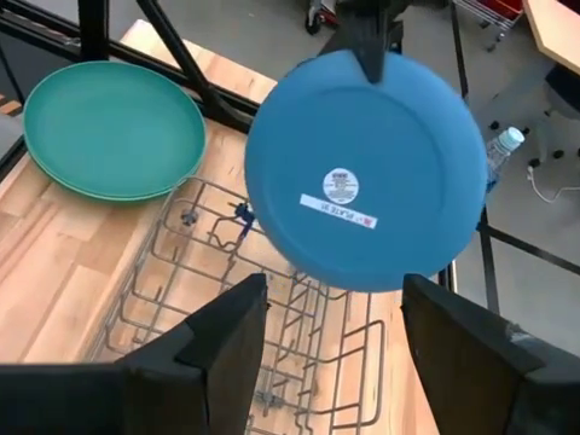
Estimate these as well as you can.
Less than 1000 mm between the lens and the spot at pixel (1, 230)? yep
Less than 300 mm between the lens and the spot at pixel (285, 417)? nope
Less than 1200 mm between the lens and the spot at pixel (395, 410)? yep
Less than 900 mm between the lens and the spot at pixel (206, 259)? yep
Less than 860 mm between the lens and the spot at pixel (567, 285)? nope
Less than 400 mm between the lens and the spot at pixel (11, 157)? nope
